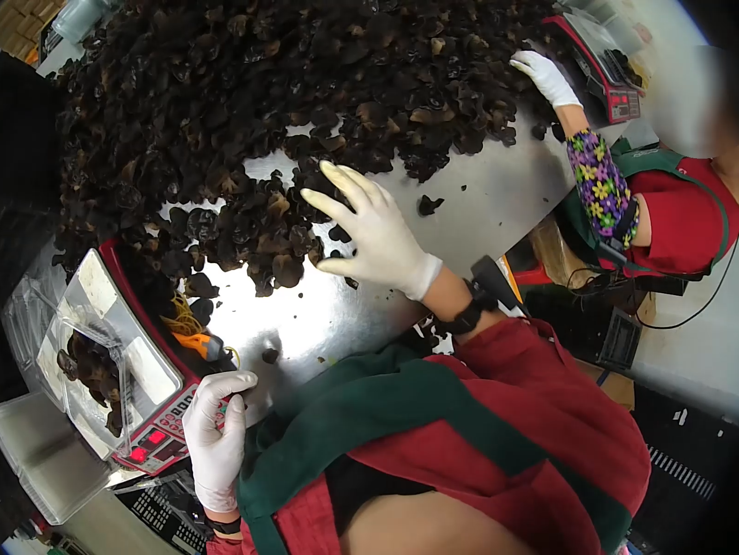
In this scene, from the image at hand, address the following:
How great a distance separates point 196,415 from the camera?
200 millimetres

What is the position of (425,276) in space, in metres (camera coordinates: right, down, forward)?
(0.065, -0.001, 0.327)

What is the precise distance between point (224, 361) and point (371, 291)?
0.24 m

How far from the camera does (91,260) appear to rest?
22.9 centimetres

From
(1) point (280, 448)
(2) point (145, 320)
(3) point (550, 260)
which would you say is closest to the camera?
(1) point (280, 448)

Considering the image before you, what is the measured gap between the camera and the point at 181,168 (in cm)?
29.7

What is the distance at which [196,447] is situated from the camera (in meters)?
0.20

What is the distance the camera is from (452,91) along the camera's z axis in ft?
1.05

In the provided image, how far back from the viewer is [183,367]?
278 mm

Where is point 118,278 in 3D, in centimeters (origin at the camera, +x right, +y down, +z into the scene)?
(-31.7, 0.4, 25.6)

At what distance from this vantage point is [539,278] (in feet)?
3.08

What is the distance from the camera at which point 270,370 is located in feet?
1.26

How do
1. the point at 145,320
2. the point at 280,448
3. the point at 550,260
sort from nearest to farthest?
the point at 280,448 < the point at 145,320 < the point at 550,260

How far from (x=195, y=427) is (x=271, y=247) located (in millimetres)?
233

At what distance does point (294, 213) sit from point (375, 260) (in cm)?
12.0

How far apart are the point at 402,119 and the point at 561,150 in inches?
14.75

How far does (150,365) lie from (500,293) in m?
0.43

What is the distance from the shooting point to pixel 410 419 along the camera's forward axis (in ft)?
0.68

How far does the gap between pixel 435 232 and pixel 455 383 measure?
240 millimetres

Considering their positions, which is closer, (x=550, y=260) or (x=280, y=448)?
(x=280, y=448)

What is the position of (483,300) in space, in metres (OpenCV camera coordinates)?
(0.136, 0.028, 0.318)

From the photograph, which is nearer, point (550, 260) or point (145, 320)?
point (145, 320)
